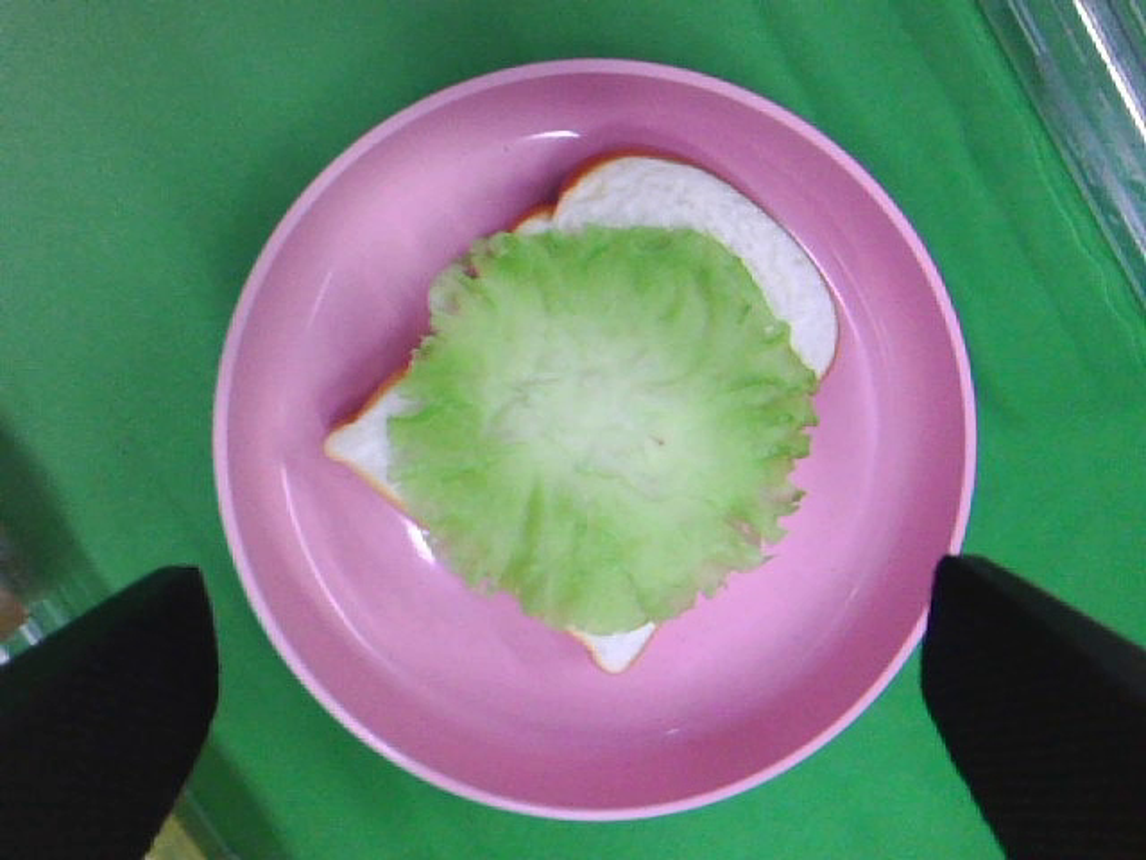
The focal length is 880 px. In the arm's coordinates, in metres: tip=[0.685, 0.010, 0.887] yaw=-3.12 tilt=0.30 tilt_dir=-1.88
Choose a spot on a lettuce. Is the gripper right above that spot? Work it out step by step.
Lettuce: at (600, 421)
Spot straight below the gripper: (514, 470)
Error right in the picture ≈ 0.024 m
Error up in the picture ≈ 0.013 m
Picture right, in the arm's axes = (cos(yaw), sin(yaw)) = (cos(-3.12), sin(-3.12)) = (-1.000, -0.022)
Picture up, in the arm's axes = (-sin(yaw), cos(yaw)) = (0.022, -1.000)
Move = error right × picture right + error up × picture up = 0.024 × (-1.000, -0.022) + 0.013 × (0.022, -1.000) = (-0.024, -0.014) m
Target = tip + move = (0.685, 0.010) + (-0.024, -0.014) = (0.661, -0.004) m
Distance to move = √((-0.024)² + (-0.014)²) = 0.028 m
Lined up (within 0.02 m)? 0.028 ≥ 0.02, so no
